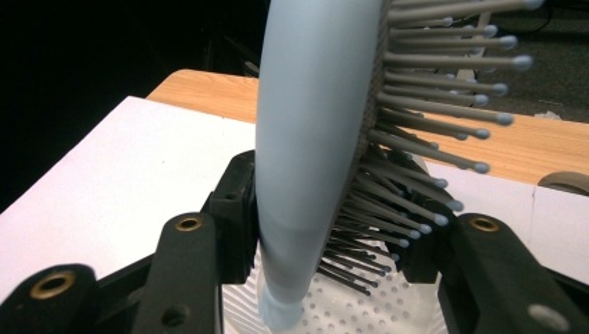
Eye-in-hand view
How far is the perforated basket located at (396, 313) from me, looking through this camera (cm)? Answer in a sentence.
Measured from the camera, the perforated basket located at (396, 313) is 19.7 cm away.
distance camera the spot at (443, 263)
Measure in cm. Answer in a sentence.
Relative to the camera, the spot at (443, 263) sits at a depth of 7.5 cm.
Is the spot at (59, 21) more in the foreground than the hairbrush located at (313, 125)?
No
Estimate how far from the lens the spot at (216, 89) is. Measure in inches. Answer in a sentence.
Relative to the camera, the spot at (216, 89) sits at a depth of 17.7 in.
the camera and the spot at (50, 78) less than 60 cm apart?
No
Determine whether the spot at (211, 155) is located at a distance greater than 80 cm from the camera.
No
